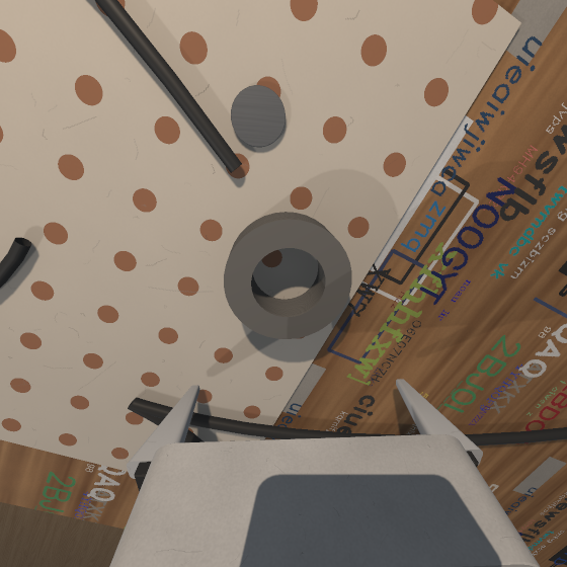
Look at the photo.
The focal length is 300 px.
Check which is nearer my gripper tips — the coin or the spot at column 36, row 176. Tell me briefly.
The coin is closer.
Robot, how far up or down in your own frame do you need to shift to line up with the roll of tape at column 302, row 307? A rough figure will do. Tell me briefly.
Shift 5cm up to line up.
how do i move the hand so it points straight at the spot at column 138, row 6, left/right and up/down
A rough figure will do. Tell me briefly.
You'd go 6cm to the left and 16cm up.
Where is the spot at column 393, row 84 left-right relative to the gripper fingers, and how far? A rough figure will do. Tell me briefly.
I'd say 4cm to the right.
I'd like the distance from the camera to the roll of tape. A rough figure will do. Tell me briefly.
The roll of tape sits about 14cm away.
What's the range from the camera to the spot at column 138, row 6? A rough figure will do. Tell me briefly.
That's 11cm.
